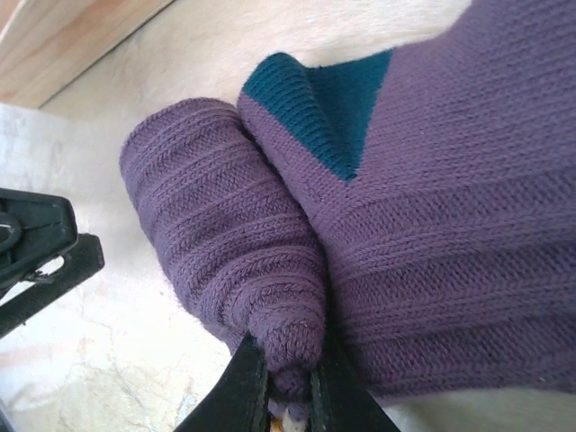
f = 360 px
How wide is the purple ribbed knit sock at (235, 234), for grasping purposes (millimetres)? Around 40 millimetres
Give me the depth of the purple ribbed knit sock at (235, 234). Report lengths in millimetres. Around 87 millimetres
